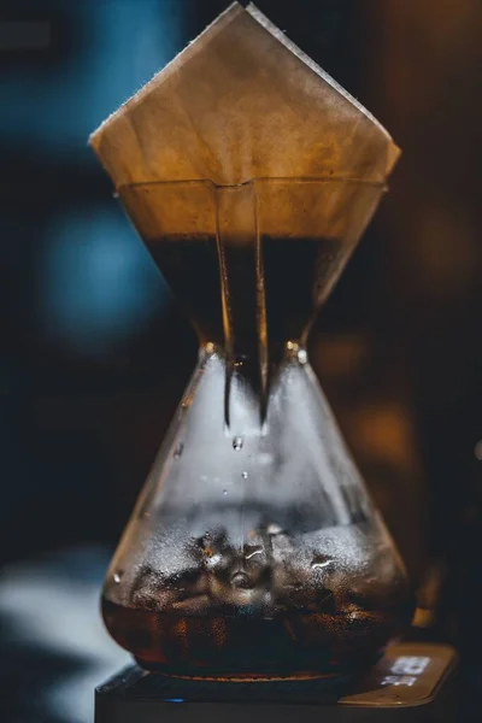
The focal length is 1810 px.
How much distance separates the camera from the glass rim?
About 790 mm
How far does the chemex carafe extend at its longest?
About 220 mm
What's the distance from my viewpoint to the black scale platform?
About 769 mm
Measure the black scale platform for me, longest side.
About 154 mm
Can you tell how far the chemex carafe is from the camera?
About 803 mm
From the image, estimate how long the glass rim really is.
About 121 mm
